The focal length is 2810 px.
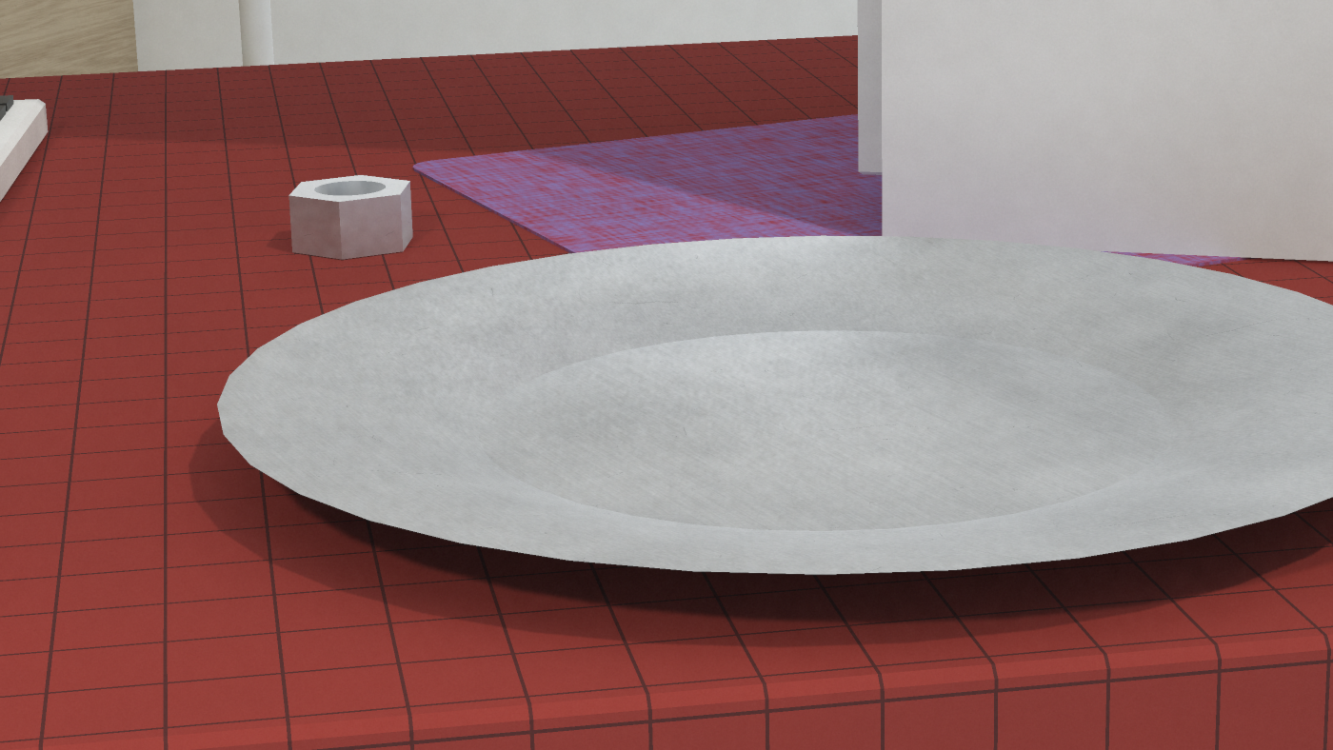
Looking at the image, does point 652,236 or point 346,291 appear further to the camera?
point 652,236

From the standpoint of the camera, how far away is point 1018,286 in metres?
0.699

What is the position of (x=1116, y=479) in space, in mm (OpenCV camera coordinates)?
(92, 21, 572)

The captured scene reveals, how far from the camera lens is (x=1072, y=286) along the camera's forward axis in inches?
27.40

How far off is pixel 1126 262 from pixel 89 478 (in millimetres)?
265

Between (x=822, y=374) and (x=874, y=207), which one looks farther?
(x=874, y=207)

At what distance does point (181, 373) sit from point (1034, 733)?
27.3 centimetres

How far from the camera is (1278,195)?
764mm

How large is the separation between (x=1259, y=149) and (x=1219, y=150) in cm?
1.1

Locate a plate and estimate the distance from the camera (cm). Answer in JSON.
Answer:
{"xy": [805, 404], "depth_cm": 62.9}

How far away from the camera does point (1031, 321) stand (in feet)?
2.236

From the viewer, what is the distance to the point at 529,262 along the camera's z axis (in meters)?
0.720

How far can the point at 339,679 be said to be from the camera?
1.609 ft

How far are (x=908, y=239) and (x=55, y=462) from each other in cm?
23.6

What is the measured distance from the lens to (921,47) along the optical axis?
78.1 cm

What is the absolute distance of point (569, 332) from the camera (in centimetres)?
68.0

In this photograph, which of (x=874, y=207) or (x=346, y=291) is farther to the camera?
(x=874, y=207)

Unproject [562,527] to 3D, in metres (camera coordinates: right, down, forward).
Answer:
(-0.020, 0.029, 0.526)
